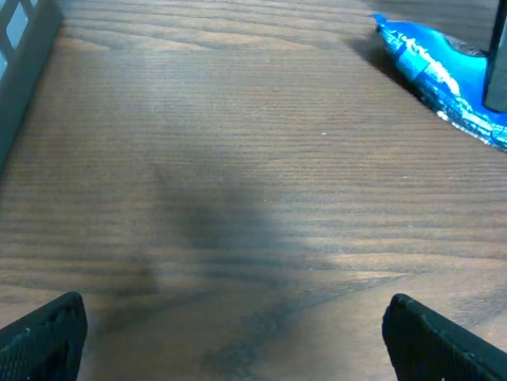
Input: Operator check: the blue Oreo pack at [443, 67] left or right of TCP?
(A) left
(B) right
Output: B
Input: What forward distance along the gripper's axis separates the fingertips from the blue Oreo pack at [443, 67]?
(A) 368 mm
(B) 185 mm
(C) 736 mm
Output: B
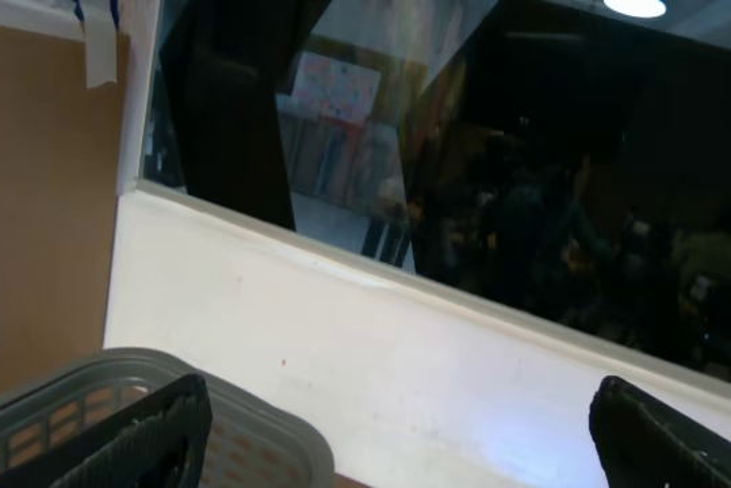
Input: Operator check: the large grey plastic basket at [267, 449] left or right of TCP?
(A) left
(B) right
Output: A
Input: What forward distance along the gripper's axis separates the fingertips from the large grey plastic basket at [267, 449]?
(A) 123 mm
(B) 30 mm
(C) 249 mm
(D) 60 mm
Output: C
